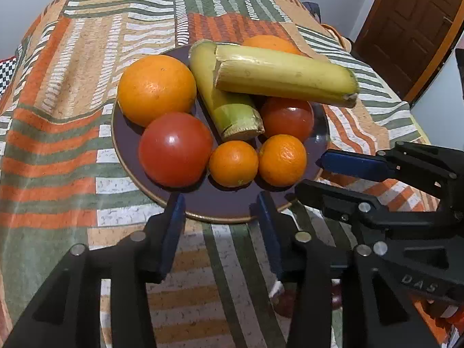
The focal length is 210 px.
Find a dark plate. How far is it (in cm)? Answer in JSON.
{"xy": [210, 203], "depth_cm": 13.8}
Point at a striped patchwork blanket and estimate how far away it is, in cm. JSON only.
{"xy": [72, 192], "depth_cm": 13.1}
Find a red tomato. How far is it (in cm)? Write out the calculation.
Location: (174, 149)
Endpoints: (157, 183), (191, 115)
Size in pixels = √((191 − 157)² + (183 − 115)²) = 76 px
Physical size ≈ 4.7 cm
Depth = focal length × physical size ÷ size in pixels = 210 × 4.7 ÷ 76 = 13.0 cm
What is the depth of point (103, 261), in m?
0.064
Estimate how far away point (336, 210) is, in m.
0.098
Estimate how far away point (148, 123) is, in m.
0.149
